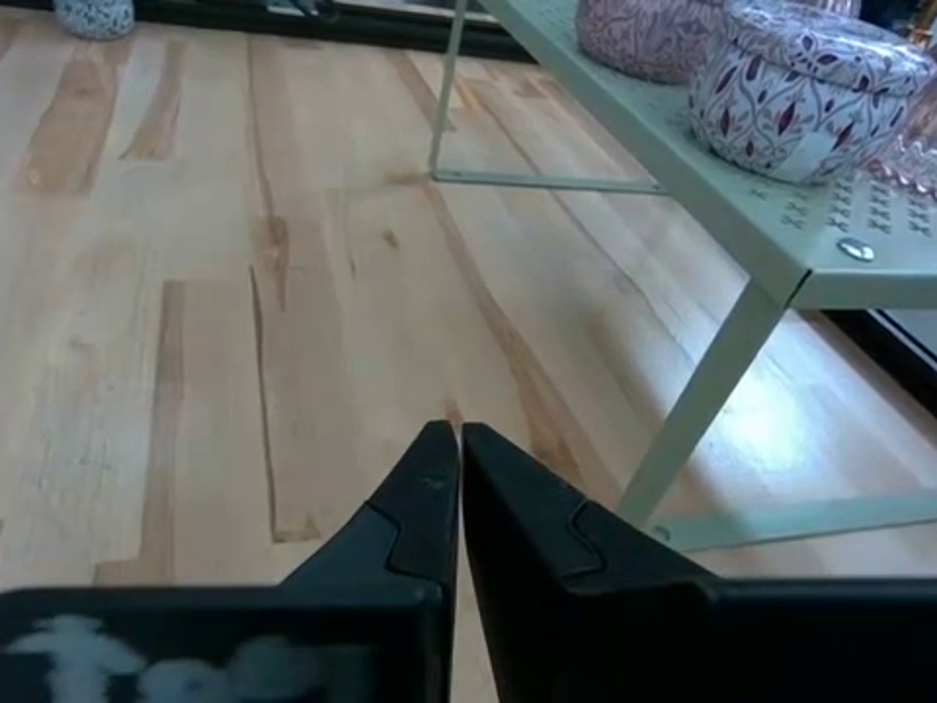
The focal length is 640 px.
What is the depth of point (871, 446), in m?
0.324
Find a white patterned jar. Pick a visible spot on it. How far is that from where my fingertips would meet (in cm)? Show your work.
Where the fingertips would meet: pixel (471, 456), depth ≈ 10.9 cm
White patterned jar: pixel (811, 77), depth ≈ 17.0 cm
Forward = object depth - fingertip depth = 17.0 - 10.9 = 6.1 cm
Right of the fingertips ≈ 9.8 cm
Down from the fingertips ≈ -9.2 cm
Total distance = √(forward² + right² + down²) = √(6.1² + 9.8² + (-9.2)²) = 14.8 cm
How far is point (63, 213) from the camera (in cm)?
34.6
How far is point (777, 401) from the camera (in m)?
0.337
